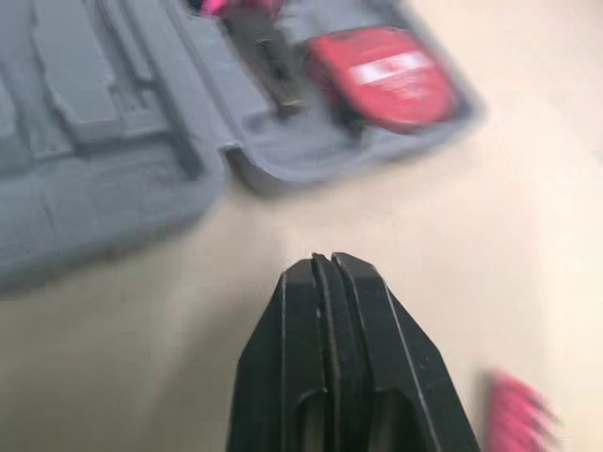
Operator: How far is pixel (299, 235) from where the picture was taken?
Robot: That's 0.149m.
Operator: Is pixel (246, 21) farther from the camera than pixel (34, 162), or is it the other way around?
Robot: Farther: pixel (246, 21)
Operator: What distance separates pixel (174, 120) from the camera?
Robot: Close to 0.134m.
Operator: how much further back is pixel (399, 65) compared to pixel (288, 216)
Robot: 0.024m more distance.
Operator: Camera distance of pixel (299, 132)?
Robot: 0.158m from the camera.
